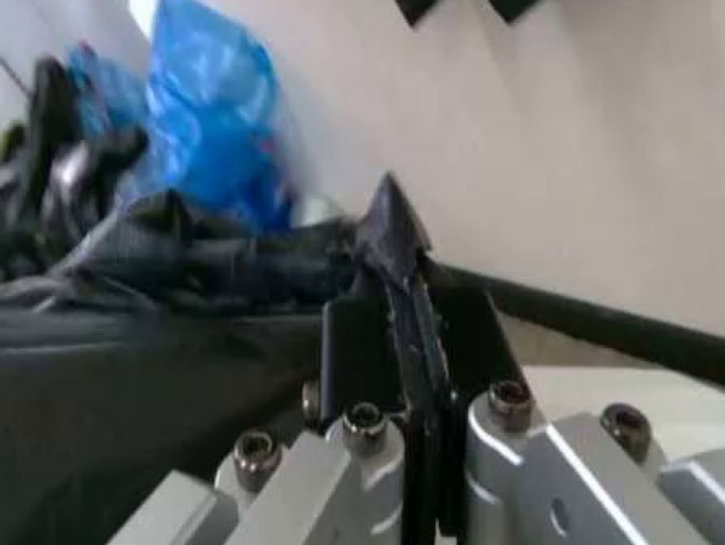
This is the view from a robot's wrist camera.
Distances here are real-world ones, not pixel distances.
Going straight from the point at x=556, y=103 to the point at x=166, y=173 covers 0.504 m.
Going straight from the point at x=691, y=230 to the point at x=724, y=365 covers 0.137 m.
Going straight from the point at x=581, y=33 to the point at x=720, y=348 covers 0.287 m.
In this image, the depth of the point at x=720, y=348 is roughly 0.530 m.
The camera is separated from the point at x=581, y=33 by 0.418 m.
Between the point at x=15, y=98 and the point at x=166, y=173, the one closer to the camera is the point at x=166, y=173.
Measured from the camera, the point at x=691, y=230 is 0.468 m away.
